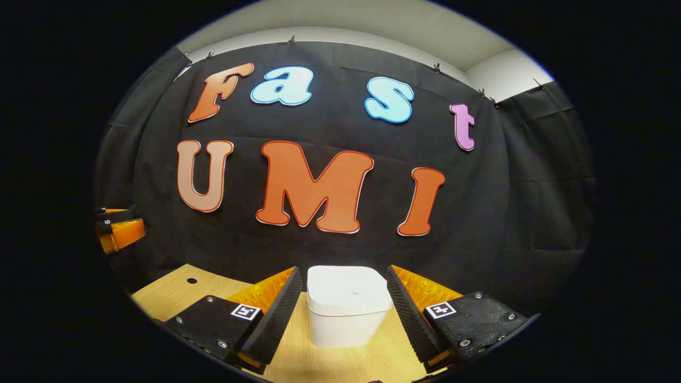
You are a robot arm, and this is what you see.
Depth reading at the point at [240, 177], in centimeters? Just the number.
46.4
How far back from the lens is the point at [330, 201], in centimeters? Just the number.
51.2
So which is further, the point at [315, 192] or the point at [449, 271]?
point at [449, 271]
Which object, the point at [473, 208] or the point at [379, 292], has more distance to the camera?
point at [473, 208]
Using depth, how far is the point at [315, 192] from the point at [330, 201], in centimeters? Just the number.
5.6
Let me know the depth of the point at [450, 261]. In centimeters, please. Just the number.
63.3
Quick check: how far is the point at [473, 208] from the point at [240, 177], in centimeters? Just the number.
95.7
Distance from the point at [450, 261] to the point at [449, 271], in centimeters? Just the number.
7.5
